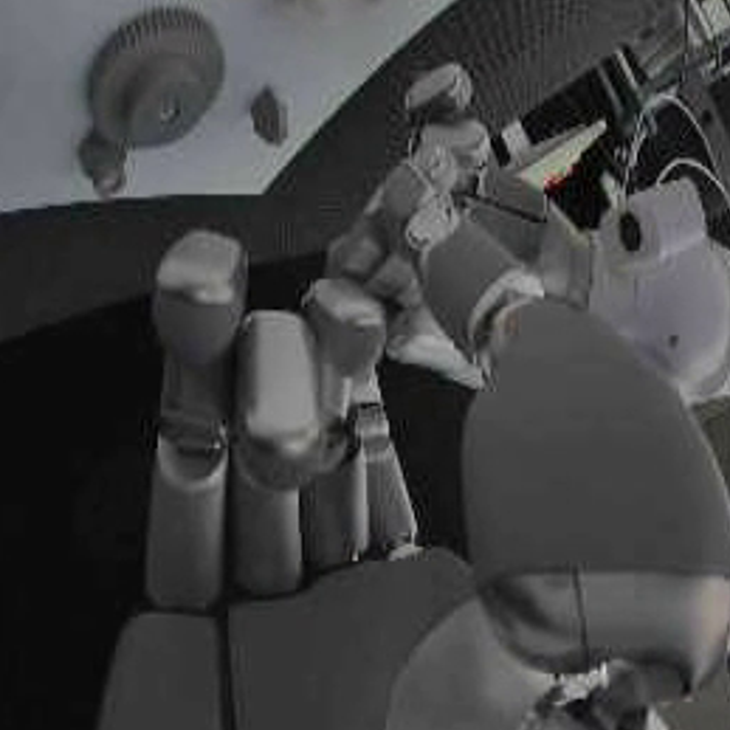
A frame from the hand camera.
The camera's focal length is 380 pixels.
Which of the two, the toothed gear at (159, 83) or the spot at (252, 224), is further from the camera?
The spot at (252, 224), I'd say.
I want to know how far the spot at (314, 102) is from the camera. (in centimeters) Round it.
The camera is 23 cm from the spot at (314, 102).
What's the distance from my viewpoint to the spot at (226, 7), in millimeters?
126 mm.
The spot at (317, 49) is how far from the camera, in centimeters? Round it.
18 cm from the camera.
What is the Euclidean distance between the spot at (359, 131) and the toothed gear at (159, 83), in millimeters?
222 mm
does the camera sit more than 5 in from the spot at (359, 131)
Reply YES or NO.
YES.
